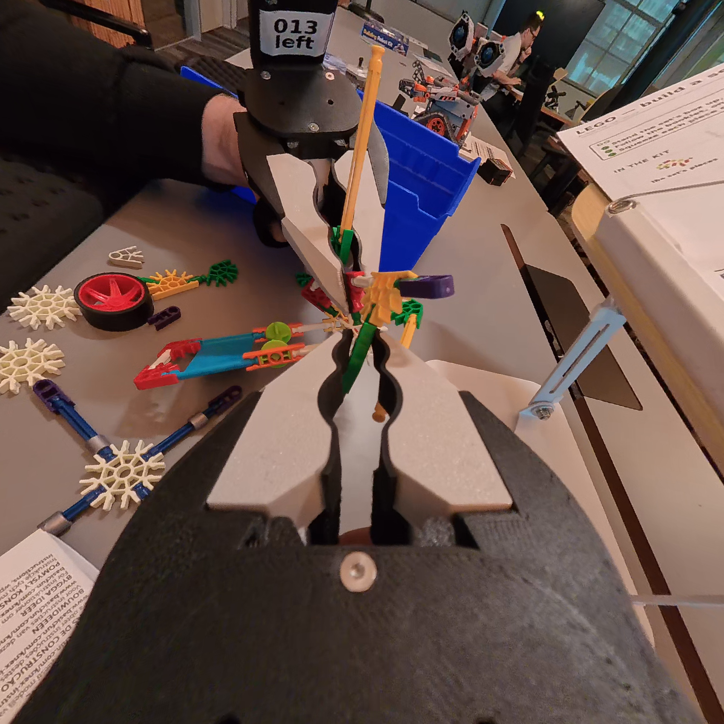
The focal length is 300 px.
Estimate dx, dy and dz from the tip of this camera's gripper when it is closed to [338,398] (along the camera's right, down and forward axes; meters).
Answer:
(-0.009, 0.028, -0.046)

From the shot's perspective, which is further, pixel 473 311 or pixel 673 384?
pixel 473 311

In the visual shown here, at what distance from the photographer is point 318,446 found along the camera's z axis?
0.076 m

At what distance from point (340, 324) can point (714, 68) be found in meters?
0.335

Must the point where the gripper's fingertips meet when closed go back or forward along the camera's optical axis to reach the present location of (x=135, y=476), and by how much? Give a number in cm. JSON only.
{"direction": "forward", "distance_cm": 1.9}

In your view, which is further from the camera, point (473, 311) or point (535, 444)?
point (473, 311)

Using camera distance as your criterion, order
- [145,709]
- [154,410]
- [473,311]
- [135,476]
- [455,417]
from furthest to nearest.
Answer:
[473,311]
[154,410]
[135,476]
[455,417]
[145,709]

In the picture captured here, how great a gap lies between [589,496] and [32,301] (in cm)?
46.1

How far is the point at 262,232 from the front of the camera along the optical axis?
22.1 cm

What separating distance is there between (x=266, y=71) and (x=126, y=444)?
24.0 centimetres

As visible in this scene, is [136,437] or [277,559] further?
[136,437]

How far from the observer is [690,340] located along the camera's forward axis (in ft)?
0.395

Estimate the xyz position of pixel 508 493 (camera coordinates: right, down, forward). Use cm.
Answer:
(3.2, 2.8, 6.6)

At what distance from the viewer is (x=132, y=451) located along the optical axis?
0.184 metres

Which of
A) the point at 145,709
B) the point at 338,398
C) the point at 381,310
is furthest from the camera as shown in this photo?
the point at 381,310

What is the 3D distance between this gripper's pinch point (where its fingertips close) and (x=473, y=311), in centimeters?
27.1

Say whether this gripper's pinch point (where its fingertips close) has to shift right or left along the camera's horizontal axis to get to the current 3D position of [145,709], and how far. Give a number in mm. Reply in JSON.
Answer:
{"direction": "left", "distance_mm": 27}

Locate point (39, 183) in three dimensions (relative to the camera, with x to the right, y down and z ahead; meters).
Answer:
(-0.266, -0.147, 0.250)

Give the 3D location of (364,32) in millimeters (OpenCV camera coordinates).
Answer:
(13, -1499, 1381)

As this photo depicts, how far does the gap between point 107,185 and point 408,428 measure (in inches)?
14.61

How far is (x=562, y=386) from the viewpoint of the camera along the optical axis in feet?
0.848

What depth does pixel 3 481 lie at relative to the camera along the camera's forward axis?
158mm

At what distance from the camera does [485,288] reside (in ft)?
1.385

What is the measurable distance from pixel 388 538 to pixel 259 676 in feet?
0.591

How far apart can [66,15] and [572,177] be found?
1.104m

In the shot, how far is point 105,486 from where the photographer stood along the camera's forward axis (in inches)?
6.47

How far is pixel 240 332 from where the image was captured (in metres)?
0.257
